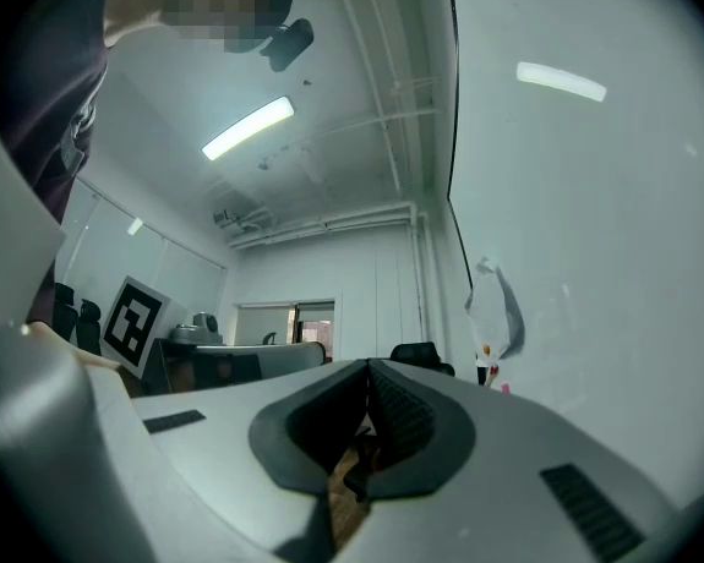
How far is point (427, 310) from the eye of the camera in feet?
6.650

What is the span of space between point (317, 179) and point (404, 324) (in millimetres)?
2360

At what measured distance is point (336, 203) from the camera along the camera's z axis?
2.935 m

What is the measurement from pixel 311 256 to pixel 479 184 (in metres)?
2.681

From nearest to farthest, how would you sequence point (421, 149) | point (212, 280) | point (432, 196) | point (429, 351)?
point (429, 351) < point (421, 149) < point (432, 196) < point (212, 280)

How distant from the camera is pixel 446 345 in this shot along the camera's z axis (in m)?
1.818

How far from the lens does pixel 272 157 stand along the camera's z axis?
5.507 feet

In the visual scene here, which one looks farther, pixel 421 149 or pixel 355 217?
pixel 355 217

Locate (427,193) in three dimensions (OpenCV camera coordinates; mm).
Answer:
(1156, -1344, 2496)

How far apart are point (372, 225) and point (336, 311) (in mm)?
1291

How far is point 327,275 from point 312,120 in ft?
6.779

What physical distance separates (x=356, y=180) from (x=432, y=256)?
1.631 meters

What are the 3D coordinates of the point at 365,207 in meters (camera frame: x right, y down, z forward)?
(0.169, -0.976, 2.303)

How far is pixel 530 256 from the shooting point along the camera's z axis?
0.686ft

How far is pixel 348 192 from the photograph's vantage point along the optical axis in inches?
110.99

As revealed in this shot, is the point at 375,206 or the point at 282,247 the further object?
the point at 282,247

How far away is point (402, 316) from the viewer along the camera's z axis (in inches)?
83.59

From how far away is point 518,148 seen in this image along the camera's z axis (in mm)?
170

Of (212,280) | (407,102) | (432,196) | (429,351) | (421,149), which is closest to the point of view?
(429,351)

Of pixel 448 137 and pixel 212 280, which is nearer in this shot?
pixel 448 137

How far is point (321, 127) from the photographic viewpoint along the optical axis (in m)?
1.847

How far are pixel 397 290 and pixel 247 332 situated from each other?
2648 millimetres

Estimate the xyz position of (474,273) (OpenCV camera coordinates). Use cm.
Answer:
(37.2, -2.0, 49.2)
